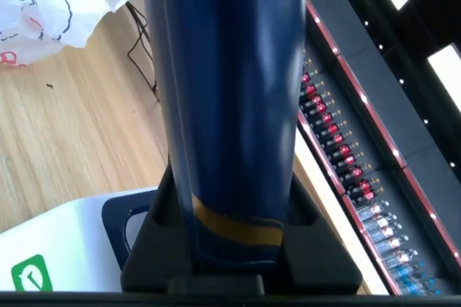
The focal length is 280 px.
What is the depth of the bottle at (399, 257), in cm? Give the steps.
True size ≈ 21.3 cm
Opposite edges: (384, 263), (415, 251)
Size in pixels = √((415 - 384)² + (263 - 251)²) = 33 px
Depth = focal length · true size / size in pixels = 280 · 21.3 / 33 = 180.7 cm
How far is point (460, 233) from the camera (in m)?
1.71
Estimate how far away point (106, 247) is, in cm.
12.1
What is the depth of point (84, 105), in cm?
27.4
